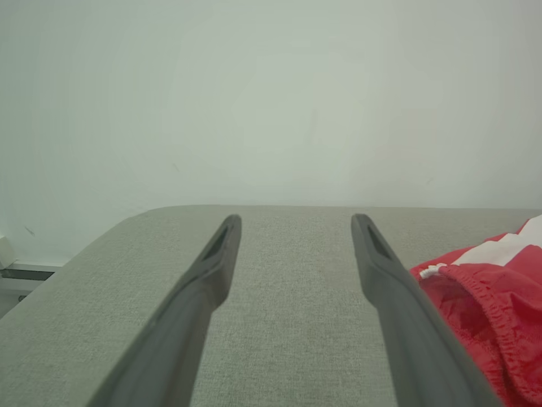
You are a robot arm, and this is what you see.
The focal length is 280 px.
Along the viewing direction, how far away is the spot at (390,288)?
About 78 mm
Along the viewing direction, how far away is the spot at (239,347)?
About 229 mm
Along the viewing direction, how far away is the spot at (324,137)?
About 592 mm
